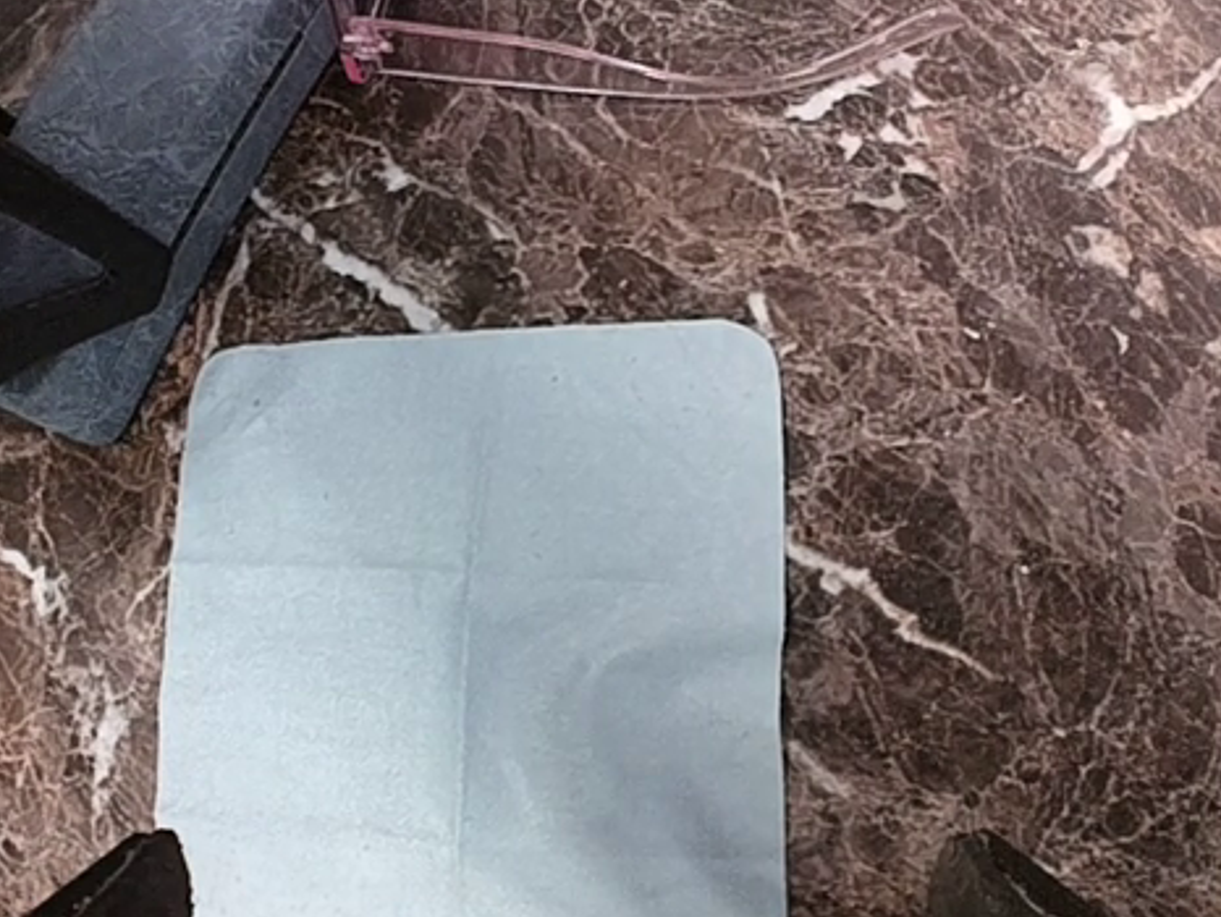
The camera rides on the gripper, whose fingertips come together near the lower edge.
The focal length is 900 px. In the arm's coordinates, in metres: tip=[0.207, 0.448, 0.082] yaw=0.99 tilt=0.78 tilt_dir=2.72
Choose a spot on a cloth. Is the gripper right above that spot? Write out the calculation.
Cloth: at (467, 740)
Going straight down, the gripper lands at: (620, 834)
Gap right in the image: about -0.030 m
Gap up in the image: about 0.019 m
Image right, in the arm's axes = (cos(yaw), sin(yaw)) = (cos(0.99), sin(0.99)) = (0.549, 0.836)
Image up, in the arm's axes = (-sin(yaw), cos(yaw)) = (-0.836, 0.549)
Move = gap right * image right + gap up * image up = -0.030 * (0.549, 0.836) + 0.019 * (-0.836, 0.549) = (-0.032, -0.015) m
Goal = tip + move = (0.207, 0.448) + (-0.032, -0.015) = (0.175, 0.433) m
Distance to move = sqrt((-0.032)^2 + (-0.015)^2) = 0.035 m
Lined up (within 0.02 m)? 0.035 >= 0.02, so no
